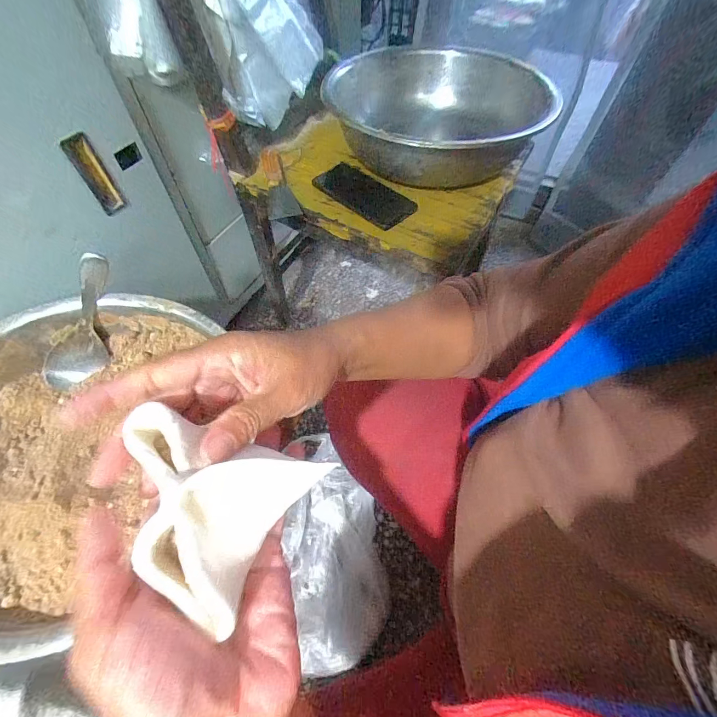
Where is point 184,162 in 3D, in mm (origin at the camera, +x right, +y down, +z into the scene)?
(-310, -349, 622)

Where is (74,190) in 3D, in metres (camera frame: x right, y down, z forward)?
(-0.381, -0.226, 0.469)

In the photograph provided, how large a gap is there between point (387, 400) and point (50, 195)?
20.20 inches

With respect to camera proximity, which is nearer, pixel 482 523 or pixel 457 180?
pixel 482 523

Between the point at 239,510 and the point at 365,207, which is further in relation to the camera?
the point at 365,207

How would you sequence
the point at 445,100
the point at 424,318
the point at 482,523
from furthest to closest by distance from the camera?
the point at 445,100 → the point at 424,318 → the point at 482,523

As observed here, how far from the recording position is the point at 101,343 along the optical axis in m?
0.474

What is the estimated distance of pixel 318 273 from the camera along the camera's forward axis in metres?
1.047

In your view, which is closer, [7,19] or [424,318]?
[424,318]

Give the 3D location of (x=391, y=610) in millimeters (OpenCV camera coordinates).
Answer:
(58, 439, 608)

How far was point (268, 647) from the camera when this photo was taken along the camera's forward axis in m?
0.163

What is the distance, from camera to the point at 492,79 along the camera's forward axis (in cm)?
69.3

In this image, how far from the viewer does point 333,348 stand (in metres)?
0.243

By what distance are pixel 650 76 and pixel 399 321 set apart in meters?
1.074

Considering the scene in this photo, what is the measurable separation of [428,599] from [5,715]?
1.831ft

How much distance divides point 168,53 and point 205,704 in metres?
0.650

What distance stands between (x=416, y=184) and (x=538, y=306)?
1.185 ft

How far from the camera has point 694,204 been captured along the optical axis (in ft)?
0.593

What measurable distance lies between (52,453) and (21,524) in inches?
3.09

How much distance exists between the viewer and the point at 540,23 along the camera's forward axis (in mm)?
2007

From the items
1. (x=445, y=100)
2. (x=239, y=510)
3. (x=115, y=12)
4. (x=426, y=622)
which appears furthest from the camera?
(x=445, y=100)

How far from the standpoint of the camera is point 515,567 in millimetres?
216

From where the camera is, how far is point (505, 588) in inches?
8.47
